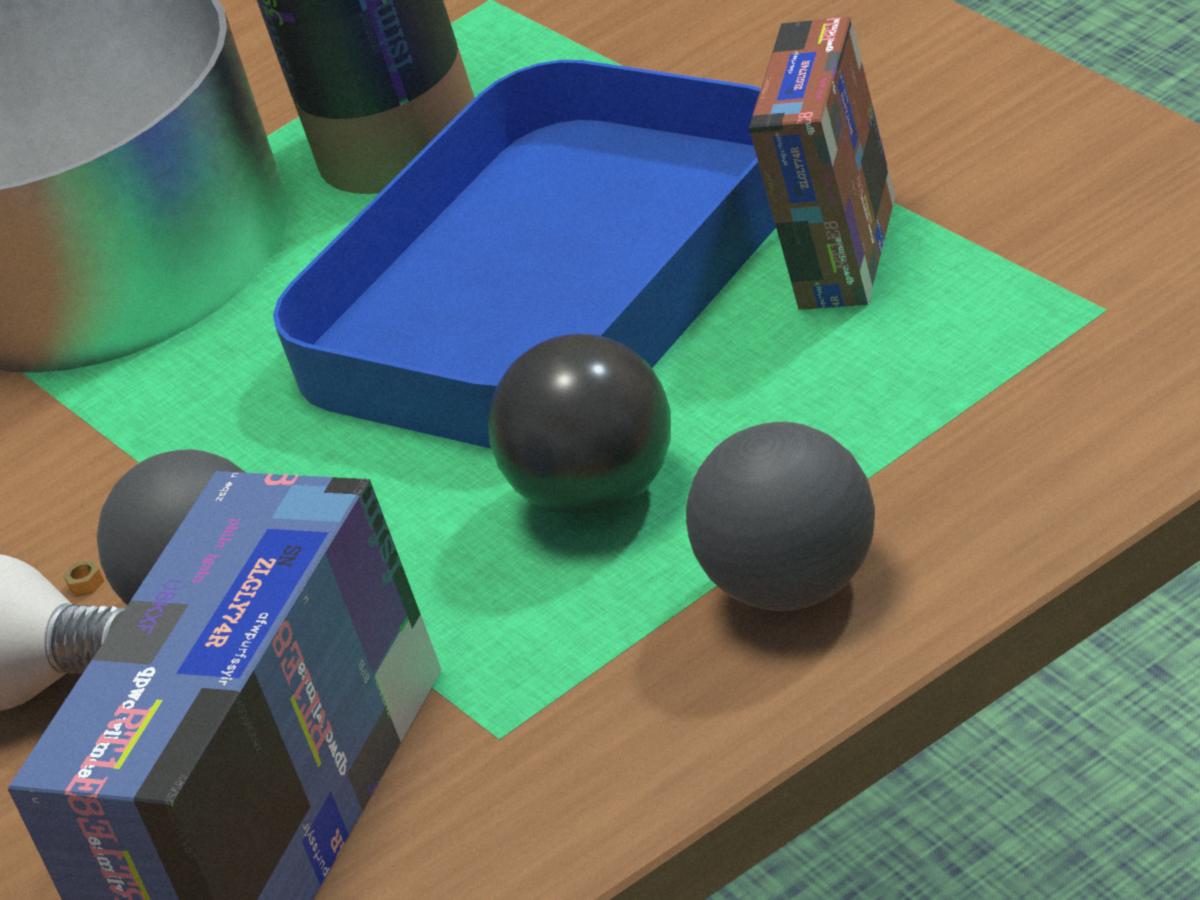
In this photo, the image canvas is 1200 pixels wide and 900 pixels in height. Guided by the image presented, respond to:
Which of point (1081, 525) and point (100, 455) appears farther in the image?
point (100, 455)

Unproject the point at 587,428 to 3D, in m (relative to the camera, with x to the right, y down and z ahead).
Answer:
(-0.005, -0.008, 1.300)

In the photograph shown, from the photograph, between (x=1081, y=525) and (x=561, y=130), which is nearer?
(x=1081, y=525)

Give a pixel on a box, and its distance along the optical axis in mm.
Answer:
(823, 163), 1365 mm

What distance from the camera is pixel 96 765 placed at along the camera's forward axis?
3.800 ft

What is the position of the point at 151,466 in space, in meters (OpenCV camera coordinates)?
(-0.166, 0.006, 1.326)

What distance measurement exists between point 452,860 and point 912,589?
19.1cm

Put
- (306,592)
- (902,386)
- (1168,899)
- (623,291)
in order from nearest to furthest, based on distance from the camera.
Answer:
(306,592) → (902,386) → (623,291) → (1168,899)

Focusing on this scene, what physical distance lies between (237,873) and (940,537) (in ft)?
0.941

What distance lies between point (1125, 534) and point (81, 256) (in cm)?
46.7

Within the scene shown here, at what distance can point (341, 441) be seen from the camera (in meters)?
1.424

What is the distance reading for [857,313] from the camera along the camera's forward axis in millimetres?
1403

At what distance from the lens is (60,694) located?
1344 millimetres

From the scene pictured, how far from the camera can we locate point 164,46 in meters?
1.595

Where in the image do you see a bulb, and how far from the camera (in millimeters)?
(43, 633), 1309 millimeters

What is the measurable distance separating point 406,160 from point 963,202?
0.255 meters

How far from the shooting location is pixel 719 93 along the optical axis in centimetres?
150.0

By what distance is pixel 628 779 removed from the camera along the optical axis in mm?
1228

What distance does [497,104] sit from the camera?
154.6 centimetres
